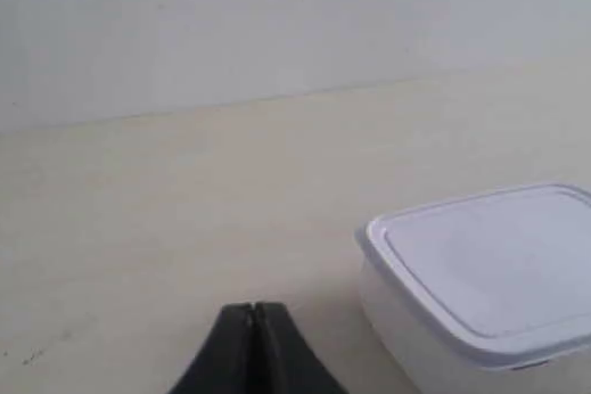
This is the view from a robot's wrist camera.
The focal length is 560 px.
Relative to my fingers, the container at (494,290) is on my right.
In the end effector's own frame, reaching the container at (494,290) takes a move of 13.8 cm right, 9.1 cm down and 18.0 cm forward.
